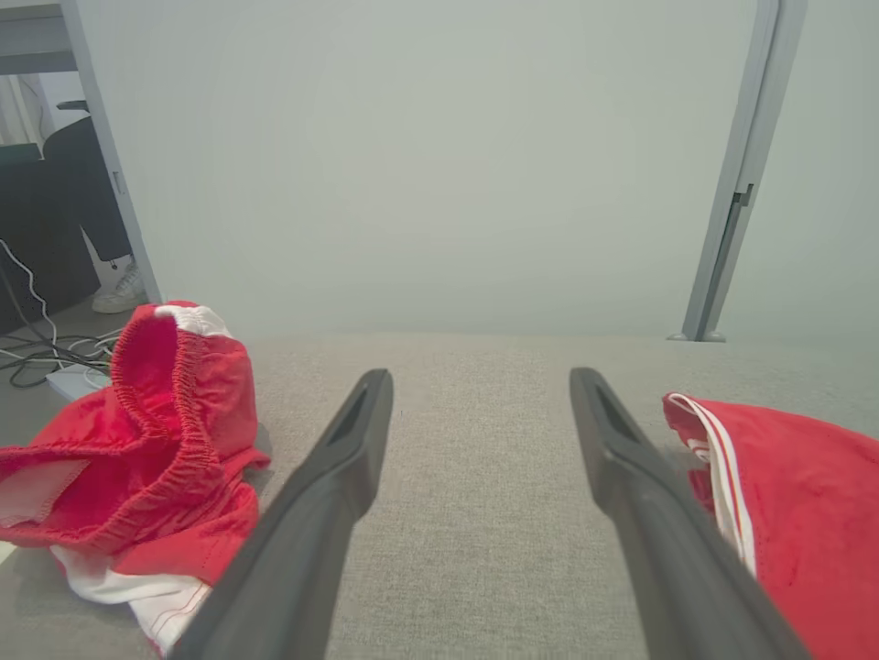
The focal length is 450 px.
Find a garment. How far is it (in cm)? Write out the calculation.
Pixel: (71, 502)
Edges: (61, 566), (225, 328)
Size in the image = √((225 − 61)² + (566 − 328)²) = 289 px
Real size ≈ 15.0 cm
Depth = focal length × real size ÷ size in the image = 450 × 15.0 ÷ 289 = 23.4 cm
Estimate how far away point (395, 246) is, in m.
0.762
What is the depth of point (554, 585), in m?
0.238
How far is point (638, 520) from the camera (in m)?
0.068
